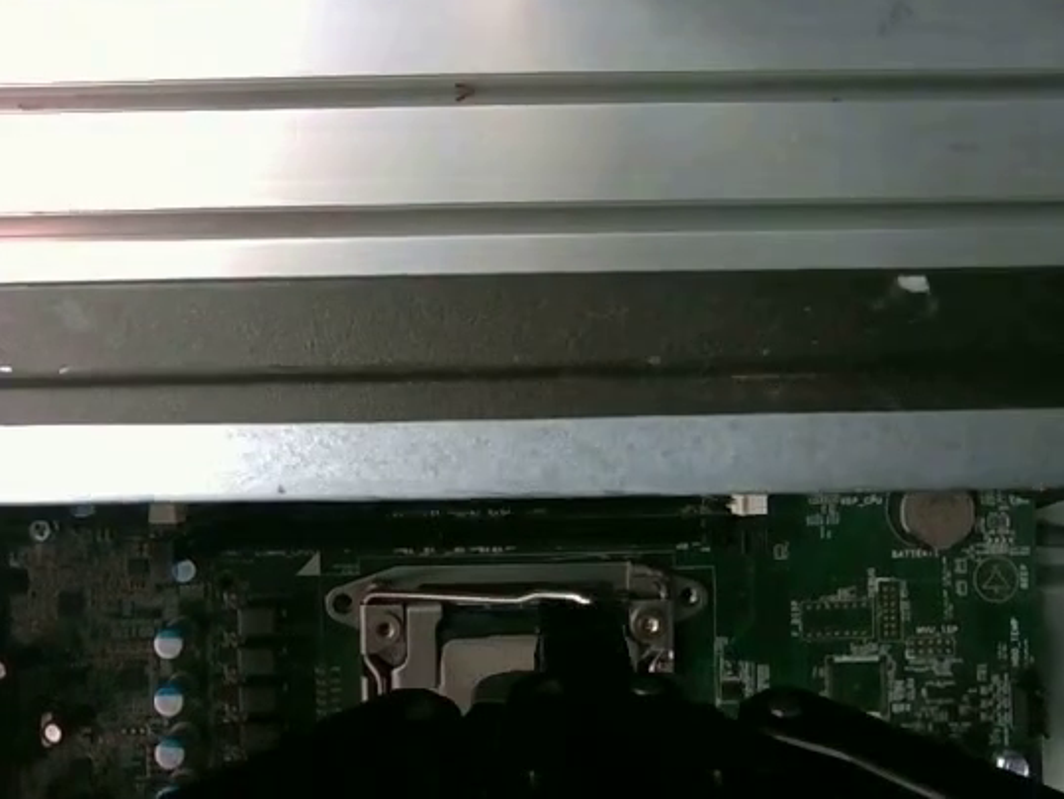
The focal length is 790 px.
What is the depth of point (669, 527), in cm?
21.2
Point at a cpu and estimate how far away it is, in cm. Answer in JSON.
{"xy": [479, 657], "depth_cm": 20.3}
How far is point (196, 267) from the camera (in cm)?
24.1
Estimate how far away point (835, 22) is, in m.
0.241
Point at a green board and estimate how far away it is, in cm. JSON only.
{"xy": [853, 623], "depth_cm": 21.3}
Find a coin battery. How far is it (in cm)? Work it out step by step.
Location: (934, 519)
Edge pixels: (900, 521), (974, 521)
Size in pixels = 974 - 900 = 74 px
True size ≈ 2.0 cm
Depth = focal length · true size / size in pixels = 790 · 2.0 / 74 = 21.4 cm
